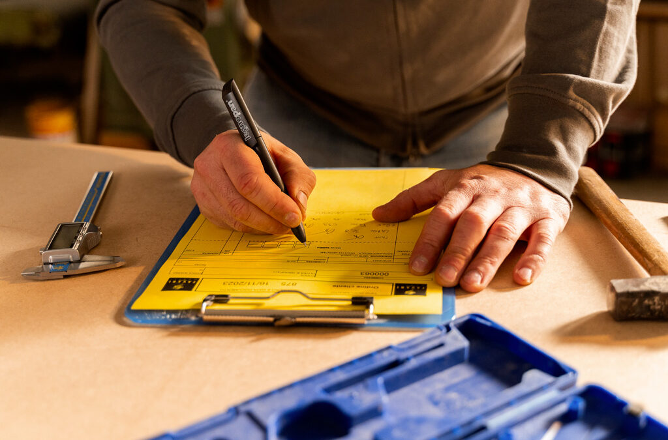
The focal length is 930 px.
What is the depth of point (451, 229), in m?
0.70
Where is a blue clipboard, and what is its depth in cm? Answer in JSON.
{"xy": [197, 320], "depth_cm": 63.6}
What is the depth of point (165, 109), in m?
0.85
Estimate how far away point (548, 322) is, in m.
0.62
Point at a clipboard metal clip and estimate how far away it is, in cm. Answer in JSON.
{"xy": [288, 313], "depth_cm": 62.8}
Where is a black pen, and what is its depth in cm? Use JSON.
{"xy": [254, 139], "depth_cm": 74.1}
